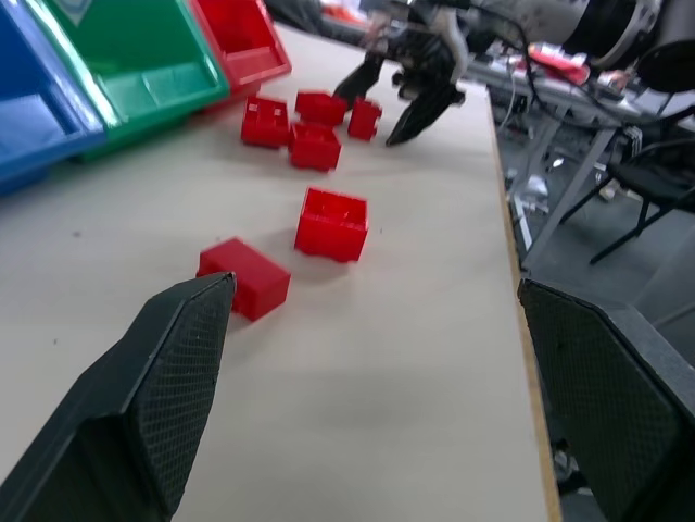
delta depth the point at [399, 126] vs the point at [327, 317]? 19.0 centimeters
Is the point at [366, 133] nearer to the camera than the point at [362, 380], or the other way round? The point at [362, 380]
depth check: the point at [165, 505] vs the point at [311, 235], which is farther The point at [311, 235]
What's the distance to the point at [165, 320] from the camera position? 7.0 centimeters
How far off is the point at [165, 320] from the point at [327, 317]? 11.2 centimeters
